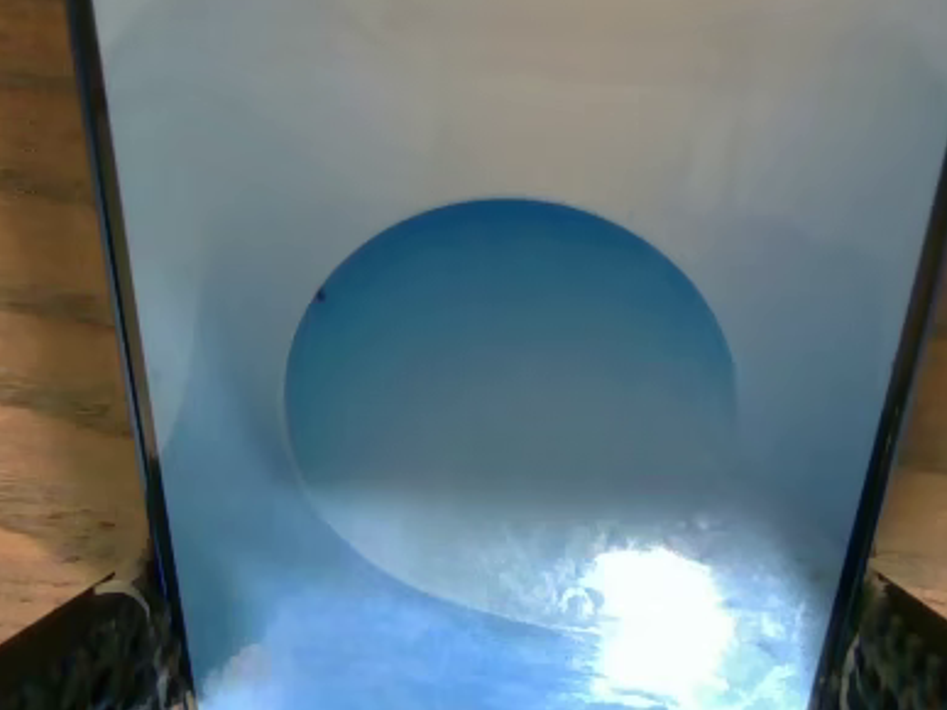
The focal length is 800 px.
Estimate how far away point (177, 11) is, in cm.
6.3
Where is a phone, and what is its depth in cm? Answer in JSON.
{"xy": [532, 140], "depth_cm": 6.7}
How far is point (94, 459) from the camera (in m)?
0.089
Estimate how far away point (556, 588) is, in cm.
8.5
